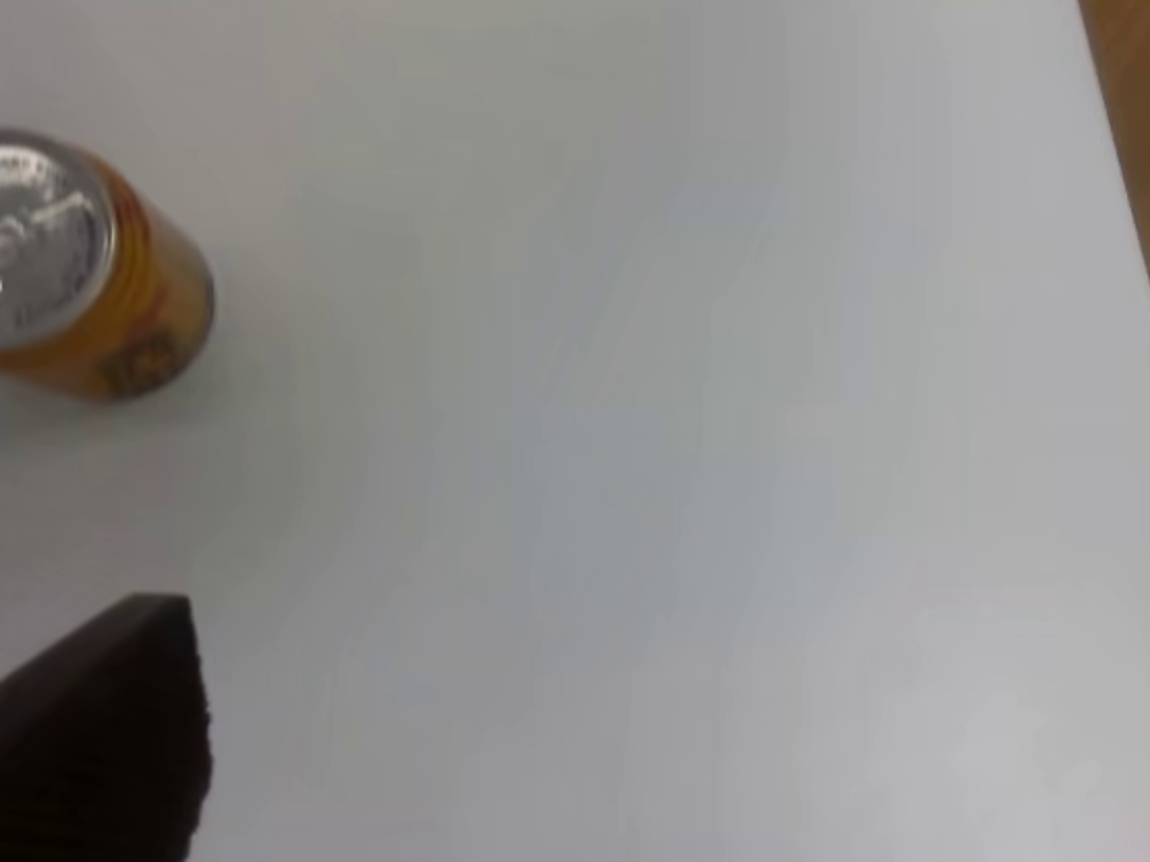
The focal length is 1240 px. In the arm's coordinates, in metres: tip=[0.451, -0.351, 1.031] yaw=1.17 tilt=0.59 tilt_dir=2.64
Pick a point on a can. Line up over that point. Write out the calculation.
Can: pixel (108, 299)
Going straight down, the gripper lands at: (611, 651)
Offset right in the image ≈ -0.135 m
Offset up in the image ≈ 0.094 m
Image right, in the arm's axes = (cos(yaw), sin(yaw)) = (cos(1.17), sin(1.17)) = (0.390, 0.921)
Image up, in the arm's axes = (-sin(yaw), cos(yaw)) = (-0.921, 0.390)
Move = offset right · image right + offset up · image up = -0.135 · (0.390, 0.921) + 0.094 · (-0.921, 0.390) = (-0.139, -0.088) m
Target = tip + move = (0.451, -0.351) + (-0.139, -0.088) = (0.312, -0.439) m
Distance to move = √((-0.139)² + (-0.088)²) = 0.165 m
Lined up before moving (within 0.02 m)? 0.165 ≥ 0.02, so no
